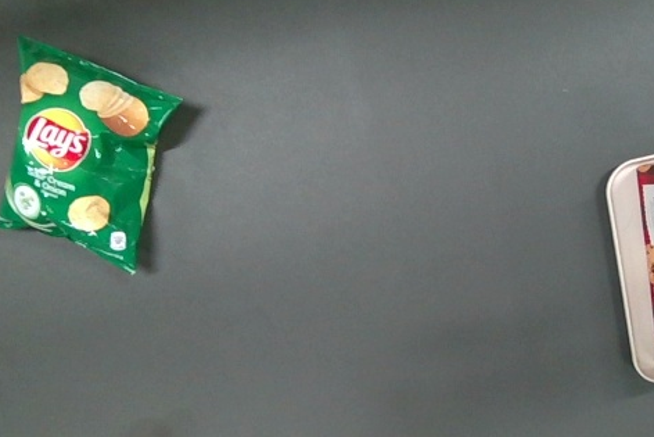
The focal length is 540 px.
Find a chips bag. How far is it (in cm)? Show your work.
Location: (79, 178)
Edge pixels: (56, 235), (101, 67)
Apparent span = √((101 − 56)² + (235 − 67)²) = 174 px
Real span ≈ 19.2 cm
Distance = focal length × real span ÷ apparent span = 540 × 19.2 ÷ 174 = 59.6 cm
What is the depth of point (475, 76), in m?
0.595
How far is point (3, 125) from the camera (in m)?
0.613
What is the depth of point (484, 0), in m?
0.582
